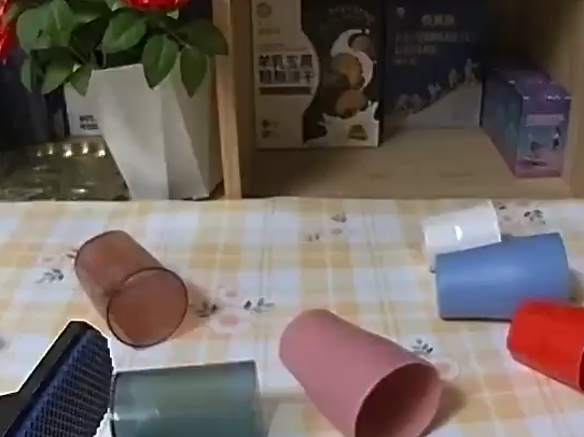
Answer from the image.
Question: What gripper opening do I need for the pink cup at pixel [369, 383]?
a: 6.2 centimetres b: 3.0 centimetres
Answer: a

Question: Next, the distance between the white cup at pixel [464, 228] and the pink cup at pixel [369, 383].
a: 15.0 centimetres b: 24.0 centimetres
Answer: b

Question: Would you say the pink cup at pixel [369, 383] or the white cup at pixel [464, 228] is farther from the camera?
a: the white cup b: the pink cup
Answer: a

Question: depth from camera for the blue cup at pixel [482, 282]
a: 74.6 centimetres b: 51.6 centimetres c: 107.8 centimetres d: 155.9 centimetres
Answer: b

